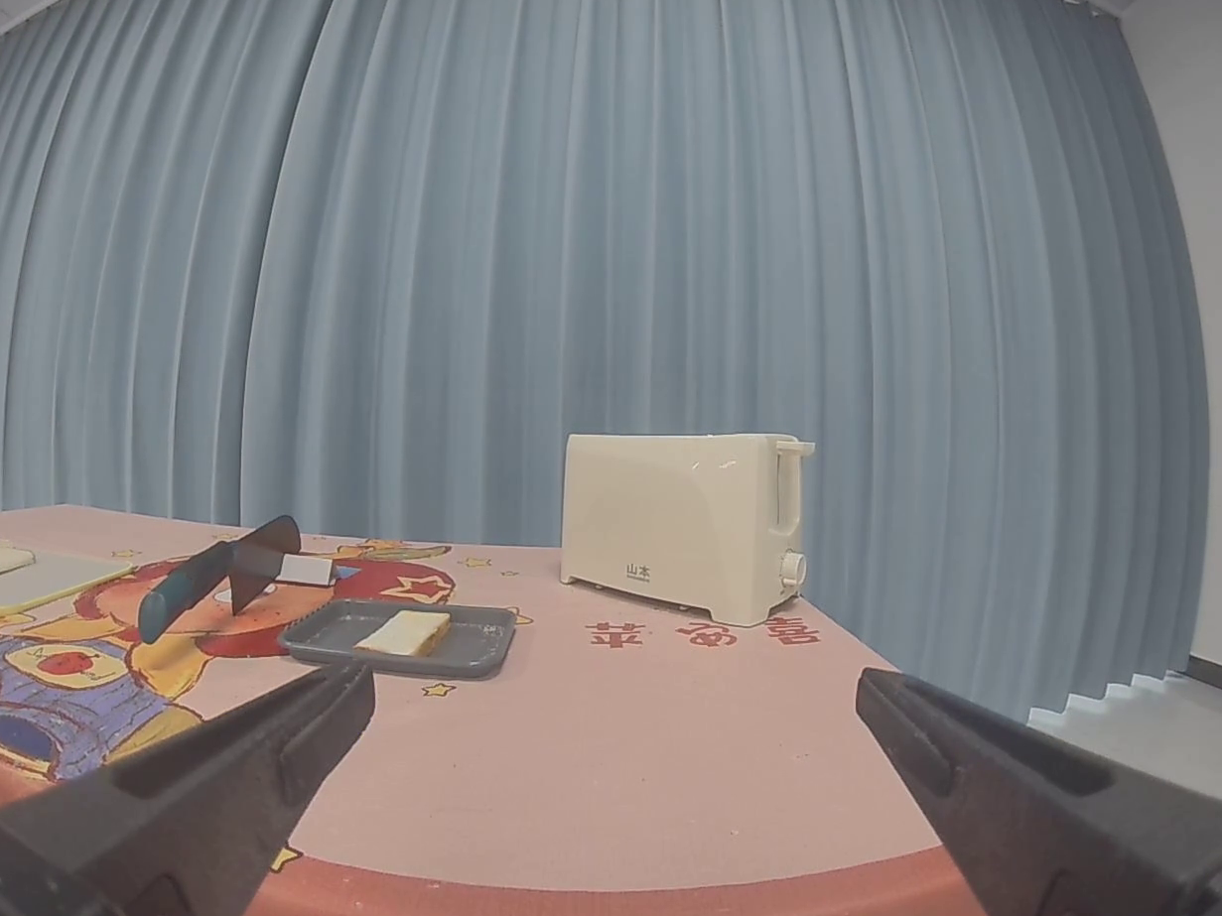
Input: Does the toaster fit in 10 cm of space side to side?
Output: no
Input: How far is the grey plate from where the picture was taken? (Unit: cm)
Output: 35.5
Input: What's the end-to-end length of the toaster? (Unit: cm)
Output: 23.9
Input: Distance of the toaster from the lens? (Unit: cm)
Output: 45.4
